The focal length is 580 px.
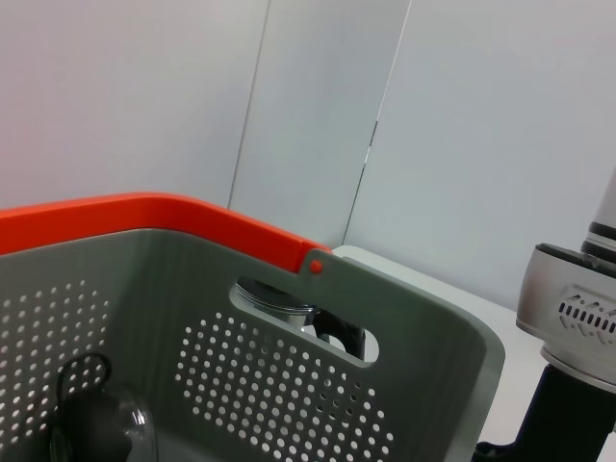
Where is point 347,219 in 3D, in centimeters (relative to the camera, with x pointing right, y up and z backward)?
(7.9, 2.6, -100.2)

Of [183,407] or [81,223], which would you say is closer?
[81,223]

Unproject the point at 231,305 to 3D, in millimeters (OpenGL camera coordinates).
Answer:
(-50, -50, -415)

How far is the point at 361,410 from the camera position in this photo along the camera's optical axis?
0.383 meters

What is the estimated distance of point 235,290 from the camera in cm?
41.7

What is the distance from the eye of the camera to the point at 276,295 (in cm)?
48.1

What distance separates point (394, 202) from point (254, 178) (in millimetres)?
359

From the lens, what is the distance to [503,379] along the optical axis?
684mm

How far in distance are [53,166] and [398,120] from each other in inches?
24.49

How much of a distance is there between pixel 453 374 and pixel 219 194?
0.352 m

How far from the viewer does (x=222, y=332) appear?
1.383 ft

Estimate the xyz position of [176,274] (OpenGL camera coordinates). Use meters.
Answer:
(-0.089, -0.028, -0.419)

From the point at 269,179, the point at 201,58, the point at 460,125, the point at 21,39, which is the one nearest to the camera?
the point at 21,39

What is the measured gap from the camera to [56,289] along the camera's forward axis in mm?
361

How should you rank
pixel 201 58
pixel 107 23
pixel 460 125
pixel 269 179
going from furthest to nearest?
pixel 460 125, pixel 269 179, pixel 201 58, pixel 107 23

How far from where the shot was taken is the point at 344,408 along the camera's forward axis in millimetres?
389

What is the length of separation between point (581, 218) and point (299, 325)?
54.5 cm

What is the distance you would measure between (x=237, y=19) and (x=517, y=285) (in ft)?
1.977

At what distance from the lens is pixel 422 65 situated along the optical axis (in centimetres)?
89.0

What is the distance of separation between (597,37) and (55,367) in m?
0.763

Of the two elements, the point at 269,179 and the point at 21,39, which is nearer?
the point at 21,39

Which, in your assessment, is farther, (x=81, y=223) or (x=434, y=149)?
(x=434, y=149)

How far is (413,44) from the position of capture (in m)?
0.889
